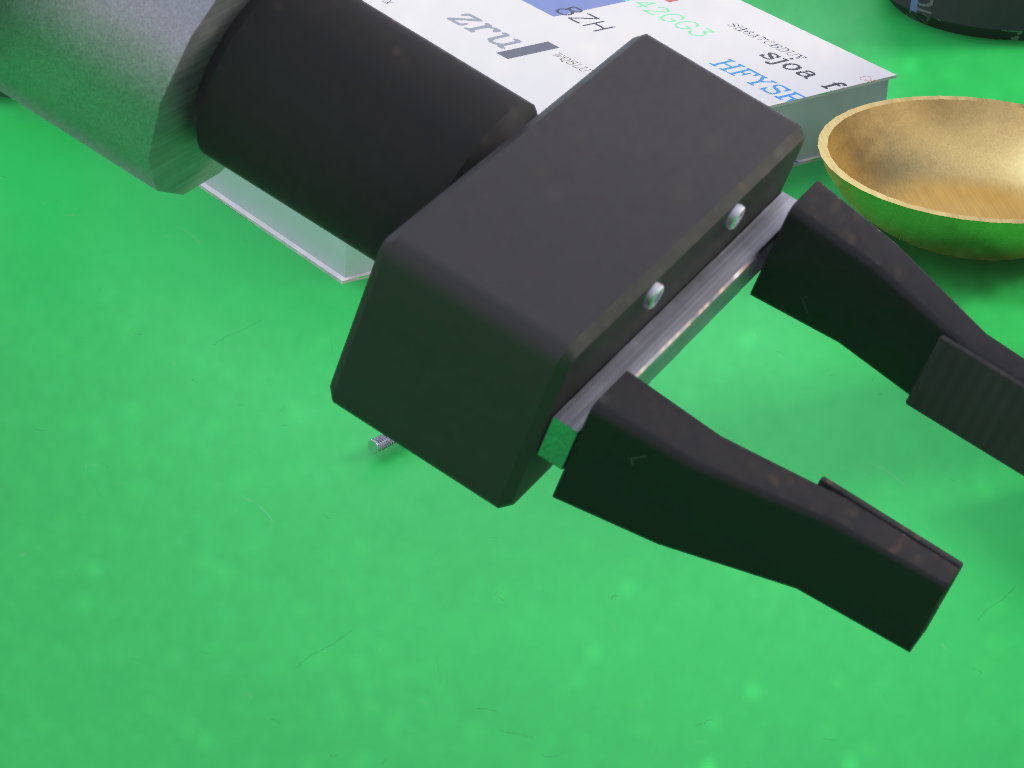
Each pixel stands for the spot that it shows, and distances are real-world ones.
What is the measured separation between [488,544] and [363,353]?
0.24 meters

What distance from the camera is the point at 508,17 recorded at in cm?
102.6

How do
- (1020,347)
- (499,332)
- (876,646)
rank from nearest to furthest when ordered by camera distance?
1. (499,332)
2. (876,646)
3. (1020,347)

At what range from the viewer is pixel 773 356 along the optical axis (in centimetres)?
85.9

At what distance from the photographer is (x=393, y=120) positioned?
539 mm

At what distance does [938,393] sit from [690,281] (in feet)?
0.17

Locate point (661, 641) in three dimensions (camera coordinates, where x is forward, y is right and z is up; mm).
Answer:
(720, 36, -62)

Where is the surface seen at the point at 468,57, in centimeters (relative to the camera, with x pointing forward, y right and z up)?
(99.0, -1.4, 10.8)

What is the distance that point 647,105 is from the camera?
560 millimetres

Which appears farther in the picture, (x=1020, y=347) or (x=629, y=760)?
(x=1020, y=347)

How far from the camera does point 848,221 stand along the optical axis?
56.7 cm

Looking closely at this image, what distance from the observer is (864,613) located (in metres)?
0.51

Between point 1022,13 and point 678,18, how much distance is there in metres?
0.14

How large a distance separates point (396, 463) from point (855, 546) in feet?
0.99

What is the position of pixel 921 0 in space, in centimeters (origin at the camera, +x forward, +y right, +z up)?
(110.0, 15.1, 14.1)

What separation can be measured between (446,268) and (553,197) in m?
0.03

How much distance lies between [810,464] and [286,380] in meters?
0.15

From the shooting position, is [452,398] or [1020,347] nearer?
[452,398]

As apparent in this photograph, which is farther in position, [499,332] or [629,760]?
[629,760]

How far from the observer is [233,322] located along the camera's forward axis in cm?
86.1

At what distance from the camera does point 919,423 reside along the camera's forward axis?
2.713 feet

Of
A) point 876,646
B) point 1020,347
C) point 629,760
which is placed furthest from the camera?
point 1020,347

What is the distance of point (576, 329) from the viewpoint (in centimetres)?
50.3
